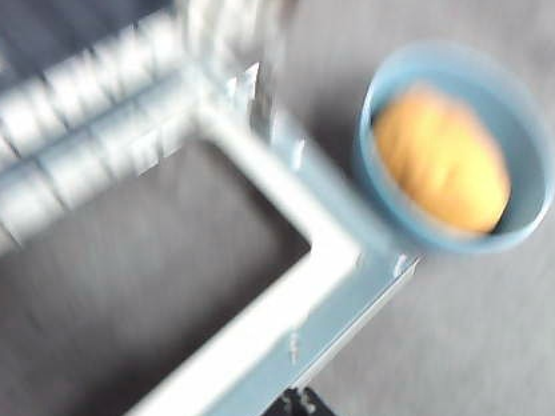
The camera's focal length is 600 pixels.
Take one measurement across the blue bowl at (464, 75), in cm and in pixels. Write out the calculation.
Real size ≈ 12.2 cm
Edges: (374, 76), (536, 225)
Apparent size = √((536 - 374)² + (225 - 76)²) = 220 px
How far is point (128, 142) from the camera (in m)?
0.30
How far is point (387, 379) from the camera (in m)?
0.34
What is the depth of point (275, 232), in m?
0.35
